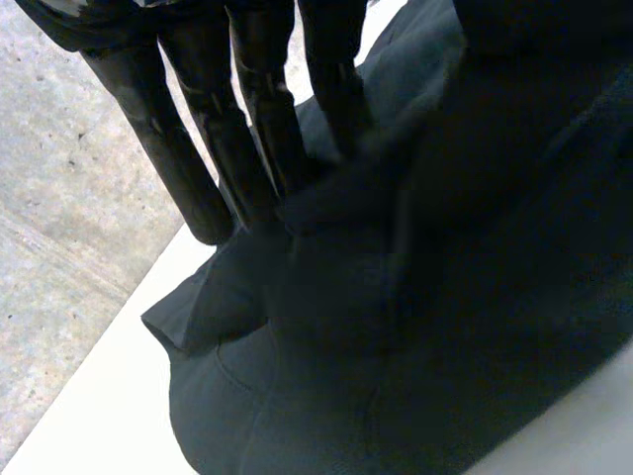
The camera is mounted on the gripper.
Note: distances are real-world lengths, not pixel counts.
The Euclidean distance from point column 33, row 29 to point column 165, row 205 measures 26 centimetres.
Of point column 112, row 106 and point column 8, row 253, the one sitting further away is point column 112, row 106.
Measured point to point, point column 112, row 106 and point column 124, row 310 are 28 centimetres apart.
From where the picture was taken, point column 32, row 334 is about 41 centimetres away.
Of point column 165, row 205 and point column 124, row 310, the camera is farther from point column 165, row 205.
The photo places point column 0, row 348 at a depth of 40 centimetres.
